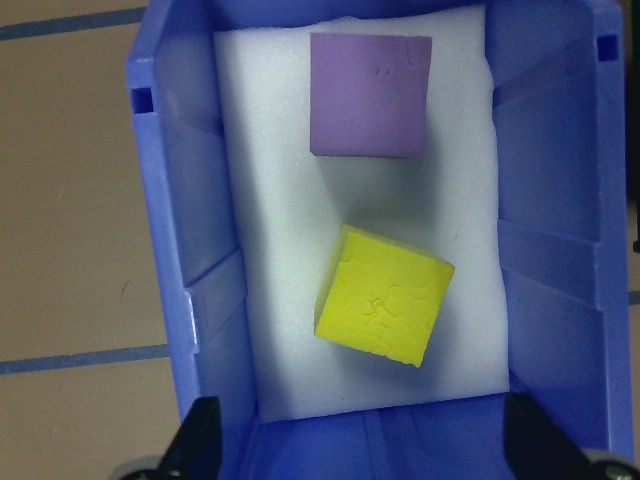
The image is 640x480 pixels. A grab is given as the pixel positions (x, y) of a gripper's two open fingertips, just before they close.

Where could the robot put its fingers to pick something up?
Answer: [[290, 105], [434, 107]]

